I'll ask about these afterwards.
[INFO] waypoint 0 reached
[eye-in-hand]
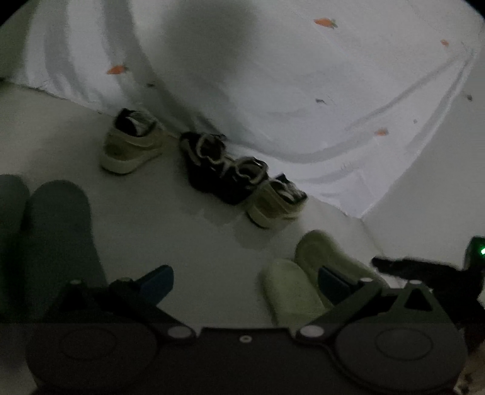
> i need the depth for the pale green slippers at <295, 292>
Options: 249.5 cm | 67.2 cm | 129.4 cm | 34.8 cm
34.8 cm
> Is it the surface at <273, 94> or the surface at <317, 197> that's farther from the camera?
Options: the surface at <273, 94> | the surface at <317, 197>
the surface at <317, 197>
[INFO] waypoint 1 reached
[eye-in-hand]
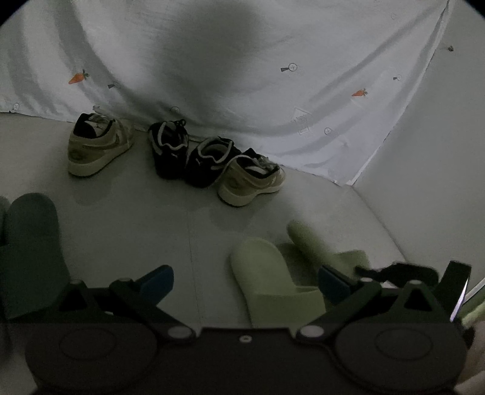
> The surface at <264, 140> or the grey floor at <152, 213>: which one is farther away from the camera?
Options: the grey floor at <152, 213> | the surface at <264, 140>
the surface at <264, 140>
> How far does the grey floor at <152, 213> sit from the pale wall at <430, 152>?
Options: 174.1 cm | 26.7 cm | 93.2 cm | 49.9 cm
93.2 cm
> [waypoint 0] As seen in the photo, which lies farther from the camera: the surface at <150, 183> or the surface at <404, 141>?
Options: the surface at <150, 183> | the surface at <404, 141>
the surface at <404, 141>
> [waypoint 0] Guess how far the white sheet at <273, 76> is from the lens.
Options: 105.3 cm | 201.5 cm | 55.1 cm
55.1 cm
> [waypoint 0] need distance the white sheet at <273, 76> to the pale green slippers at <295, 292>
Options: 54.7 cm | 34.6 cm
54.7 cm
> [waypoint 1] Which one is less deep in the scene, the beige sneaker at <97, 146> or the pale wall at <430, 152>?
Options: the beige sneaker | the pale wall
the beige sneaker
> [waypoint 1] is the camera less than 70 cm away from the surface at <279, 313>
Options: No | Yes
Yes
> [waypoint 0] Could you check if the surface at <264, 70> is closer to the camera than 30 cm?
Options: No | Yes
No
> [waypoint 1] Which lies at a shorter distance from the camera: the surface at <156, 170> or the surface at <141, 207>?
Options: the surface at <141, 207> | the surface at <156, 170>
the surface at <141, 207>
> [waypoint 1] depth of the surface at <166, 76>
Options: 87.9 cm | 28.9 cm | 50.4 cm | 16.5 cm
50.4 cm
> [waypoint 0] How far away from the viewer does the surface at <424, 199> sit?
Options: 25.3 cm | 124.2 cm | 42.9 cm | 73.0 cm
73.0 cm
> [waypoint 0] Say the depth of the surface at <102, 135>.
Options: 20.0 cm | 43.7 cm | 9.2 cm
43.7 cm
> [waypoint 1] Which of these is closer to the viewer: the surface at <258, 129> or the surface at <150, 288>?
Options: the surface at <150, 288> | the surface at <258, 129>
the surface at <150, 288>
